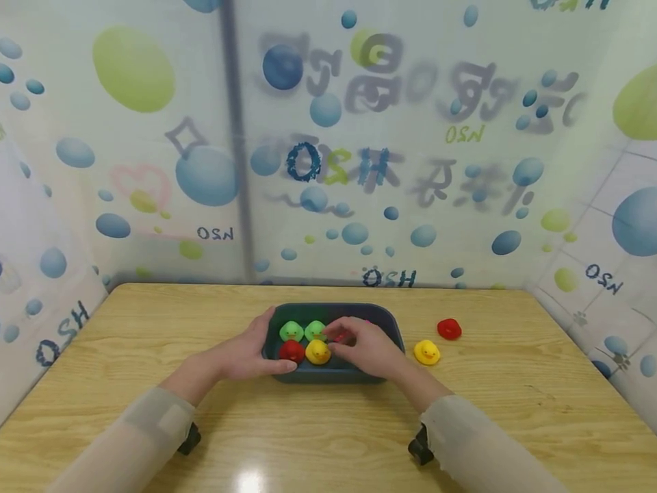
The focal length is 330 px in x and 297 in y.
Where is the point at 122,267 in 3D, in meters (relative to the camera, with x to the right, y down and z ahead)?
(-0.484, 0.055, 0.748)

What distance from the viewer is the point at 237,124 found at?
563 mm

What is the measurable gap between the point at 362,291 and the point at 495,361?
31.1 centimetres

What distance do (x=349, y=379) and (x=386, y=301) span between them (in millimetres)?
242

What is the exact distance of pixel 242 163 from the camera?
0.60 meters

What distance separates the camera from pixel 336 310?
662 mm

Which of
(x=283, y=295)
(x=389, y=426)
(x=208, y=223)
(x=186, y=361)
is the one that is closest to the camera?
(x=186, y=361)

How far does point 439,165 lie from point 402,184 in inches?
3.13

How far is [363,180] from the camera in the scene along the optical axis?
2.146 ft

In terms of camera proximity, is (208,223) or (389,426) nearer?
(389,426)

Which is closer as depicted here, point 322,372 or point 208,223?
point 322,372

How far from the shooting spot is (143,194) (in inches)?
25.05

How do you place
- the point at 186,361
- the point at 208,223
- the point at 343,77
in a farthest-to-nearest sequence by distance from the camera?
1. the point at 208,223
2. the point at 343,77
3. the point at 186,361

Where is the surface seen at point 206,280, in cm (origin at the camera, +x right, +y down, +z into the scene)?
(-29.9, 9.4, 78.8)

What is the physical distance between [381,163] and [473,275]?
1.254 ft

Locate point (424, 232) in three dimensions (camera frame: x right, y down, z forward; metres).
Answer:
(0.210, -0.035, 0.721)

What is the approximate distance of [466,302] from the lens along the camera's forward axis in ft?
2.49

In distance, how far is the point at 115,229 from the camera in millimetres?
676

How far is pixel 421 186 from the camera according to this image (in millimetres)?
666

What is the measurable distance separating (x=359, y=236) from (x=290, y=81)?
1.203ft

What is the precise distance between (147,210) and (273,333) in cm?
38.0

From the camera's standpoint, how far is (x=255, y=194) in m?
0.65

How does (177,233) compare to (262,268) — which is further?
(262,268)
